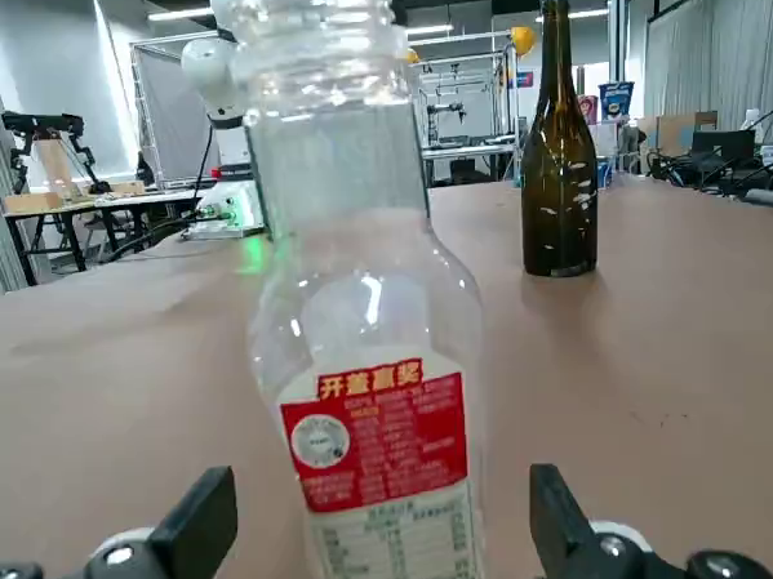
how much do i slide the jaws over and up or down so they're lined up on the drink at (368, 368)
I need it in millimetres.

Left 1 mm, up 44 mm.

